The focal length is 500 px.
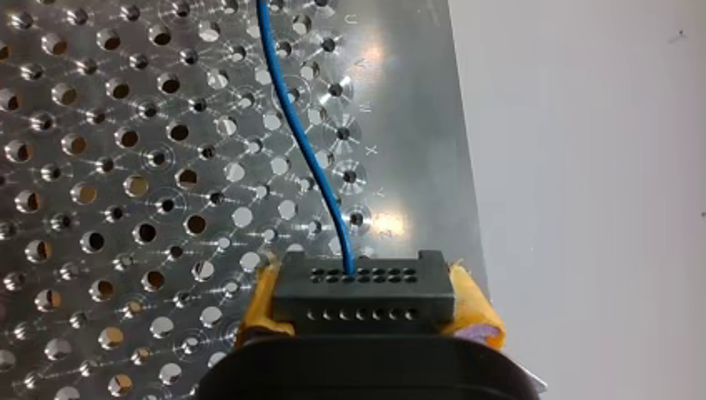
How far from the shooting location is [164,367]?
21.2 centimetres

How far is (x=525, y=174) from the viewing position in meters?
0.26

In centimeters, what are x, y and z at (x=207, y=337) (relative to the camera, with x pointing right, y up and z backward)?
(-6.4, -5.3, -21.6)

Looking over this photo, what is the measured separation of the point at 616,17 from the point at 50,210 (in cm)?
29.0

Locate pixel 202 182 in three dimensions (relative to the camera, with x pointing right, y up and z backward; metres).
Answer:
(-0.066, 0.014, -0.215)

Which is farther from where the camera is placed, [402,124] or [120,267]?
[402,124]

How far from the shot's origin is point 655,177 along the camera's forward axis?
0.28 m

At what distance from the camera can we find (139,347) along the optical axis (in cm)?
20.9

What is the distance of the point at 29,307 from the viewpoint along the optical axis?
0.20m

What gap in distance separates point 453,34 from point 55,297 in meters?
0.21

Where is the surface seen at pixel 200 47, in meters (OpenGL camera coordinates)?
(-0.066, 0.071, -0.214)

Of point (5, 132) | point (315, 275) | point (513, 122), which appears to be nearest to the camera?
point (315, 275)

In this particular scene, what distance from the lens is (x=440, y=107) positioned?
242 mm

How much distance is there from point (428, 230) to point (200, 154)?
0.362 ft

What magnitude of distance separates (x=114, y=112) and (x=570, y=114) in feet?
0.73

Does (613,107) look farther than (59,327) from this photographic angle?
Yes

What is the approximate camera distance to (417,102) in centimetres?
23.9

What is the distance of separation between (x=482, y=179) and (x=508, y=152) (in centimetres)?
2.0

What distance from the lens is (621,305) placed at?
0.929 feet

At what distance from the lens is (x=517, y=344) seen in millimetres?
271

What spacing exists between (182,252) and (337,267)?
116 mm

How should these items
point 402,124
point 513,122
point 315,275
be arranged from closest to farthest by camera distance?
1. point 315,275
2. point 402,124
3. point 513,122

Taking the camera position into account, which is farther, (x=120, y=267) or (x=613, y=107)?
(x=613, y=107)
